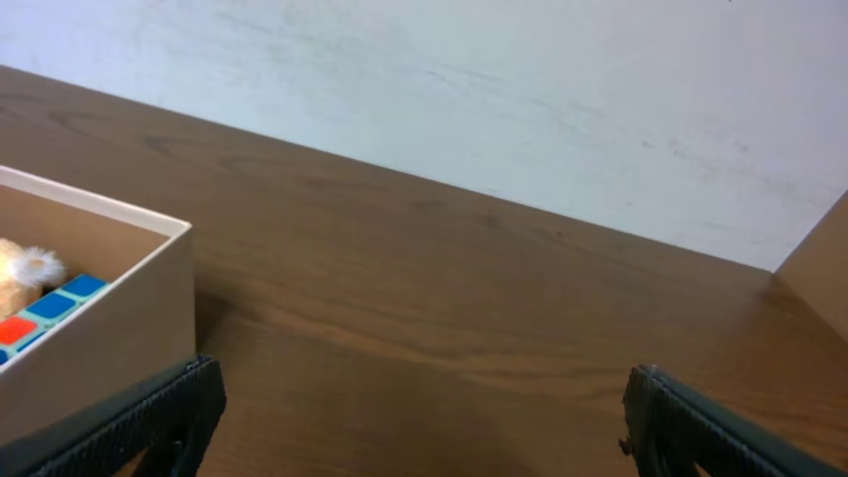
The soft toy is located 25.0 cm from the end effector's fingertips.
